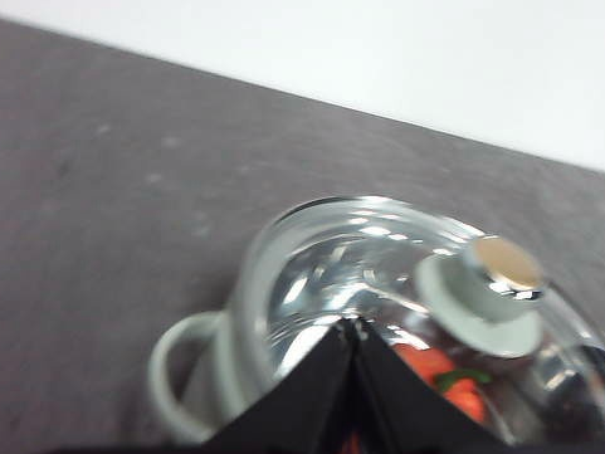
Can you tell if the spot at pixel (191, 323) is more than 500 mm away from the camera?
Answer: nope
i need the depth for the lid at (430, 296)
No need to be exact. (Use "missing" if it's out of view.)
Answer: Somewhere near 279 mm.
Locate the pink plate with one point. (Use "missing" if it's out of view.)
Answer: missing
